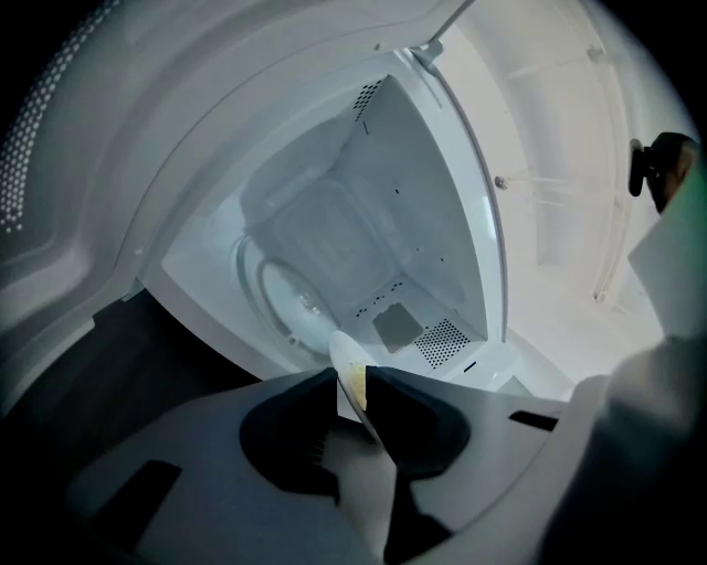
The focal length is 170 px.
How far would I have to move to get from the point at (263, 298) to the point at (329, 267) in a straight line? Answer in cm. approx. 21.3 cm
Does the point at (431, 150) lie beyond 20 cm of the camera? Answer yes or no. no
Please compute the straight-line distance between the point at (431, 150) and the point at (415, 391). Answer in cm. approx. 13.6 cm
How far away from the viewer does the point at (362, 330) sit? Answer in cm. approx. 33.5 cm
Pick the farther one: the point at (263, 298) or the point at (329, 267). the point at (329, 267)
